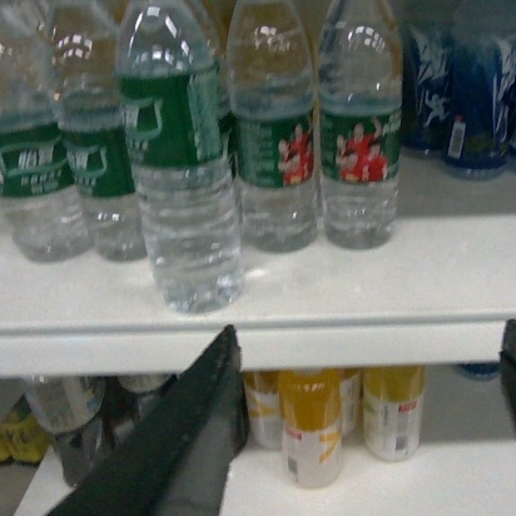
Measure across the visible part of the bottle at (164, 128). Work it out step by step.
True size ≈ 5.2 cm
Edges: (127, 134), (216, 120)
Apparent size = sqrt((216 - 127)^2 + (134 - 120)^2) = 90 px
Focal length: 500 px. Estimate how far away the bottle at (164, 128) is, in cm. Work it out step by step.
Depth = focal length * true size / apparent size = 500 * 5.2 / 90 = 28.9 cm
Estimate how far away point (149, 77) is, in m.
0.27
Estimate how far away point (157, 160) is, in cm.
29.3
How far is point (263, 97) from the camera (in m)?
0.35
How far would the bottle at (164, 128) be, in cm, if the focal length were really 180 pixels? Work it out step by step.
Depth = focal length * true size / apparent size = 180 * 5.2 / 90 = 10.4 cm
